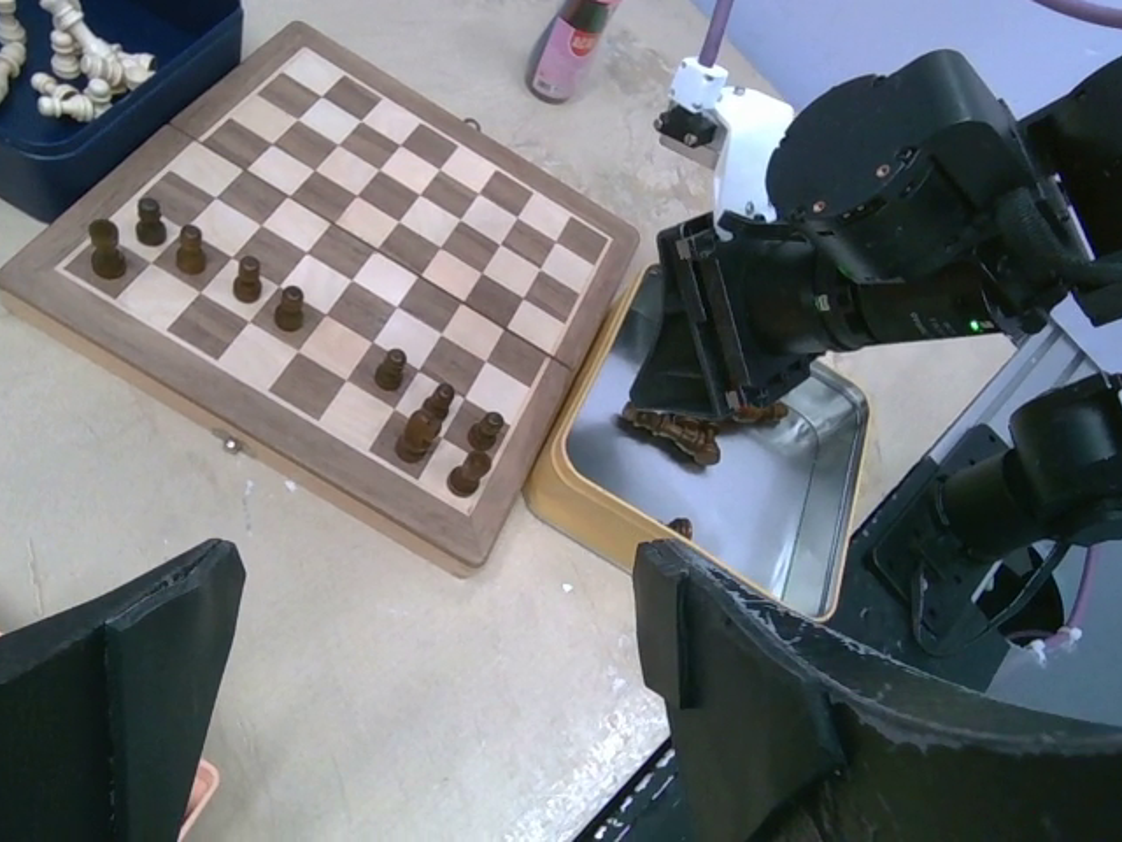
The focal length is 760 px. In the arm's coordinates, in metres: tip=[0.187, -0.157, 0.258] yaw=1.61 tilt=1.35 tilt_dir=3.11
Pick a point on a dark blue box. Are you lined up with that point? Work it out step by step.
Dark blue box: pixel (44, 156)
Where the gripper would land if lowered vertically: (301, 722)
Offset right in the image ≈ -0.166 m
Offset up in the image ≈ 0.254 m
Image right, in the arm's axes = (cos(yaw), sin(yaw)) = (cos(1.61), sin(1.61)) = (-0.039, 0.999)
Image up, in the arm's axes = (-sin(yaw), cos(yaw)) = (-0.999, -0.039)
Move = offset right × image right + offset up × image up = -0.166 × (-0.039, 0.999) + 0.254 × (-0.999, -0.039) = (-0.247, -0.176) m
New position = tip + move = (0.187, -0.157) + (-0.247, -0.176) = (-0.060, -0.333) m
Distance to move = √((-0.247)² + (-0.176)²) = 0.303 m
Lined up (within 0.02 m)? 0.303 ≥ 0.02, so no
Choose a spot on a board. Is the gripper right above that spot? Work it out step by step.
Board: pixel (451, 258)
Where the gripper would land if lowered vertically: (301, 722)
Offset right in the image ≈ 0.058 m
Offset up in the image ≈ 0.273 m
Image right, in the arm's axes = (cos(yaw), sin(yaw)) = (cos(1.61), sin(1.61)) = (-0.039, 0.999)
Image up, in the arm's axes = (-sin(yaw), cos(yaw)) = (-0.999, -0.039)
Move = offset right × image right + offset up × image up = 0.058 × (-0.039, 0.999) + 0.273 × (-0.999, -0.039) = (-0.275, 0.047) m
New position = tip + move = (0.187, -0.157) + (-0.275, 0.047) = (-0.088, -0.110) m
Distance to move = √((-0.275)² + 0.047²) = 0.279 m
Lined up (within 0.02 m)? 0.279 ≥ 0.02, so no
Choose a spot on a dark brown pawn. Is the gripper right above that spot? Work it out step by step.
Dark brown pawn: pixel (472, 469)
Where the gripper would land if lowered vertically: (301, 722)
Offset right in the image ≈ 0.067 m
Offset up in the image ≈ 0.117 m
Image right, in the arm's axes = (cos(yaw), sin(yaw)) = (cos(1.61), sin(1.61)) = (-0.039, 0.999)
Image up, in the arm's axes = (-sin(yaw), cos(yaw)) = (-0.999, -0.039)
Move = offset right × image right + offset up × image up = 0.067 × (-0.039, 0.999) + 0.117 × (-0.999, -0.039) = (-0.119, 0.062) m
New position = tip + move = (0.187, -0.157) + (-0.119, 0.062) = (0.068, -0.095) m
Distance to move = √((-0.119)² + 0.062²) = 0.134 m
Lined up (within 0.02 m)? 0.134 ≥ 0.02, so no
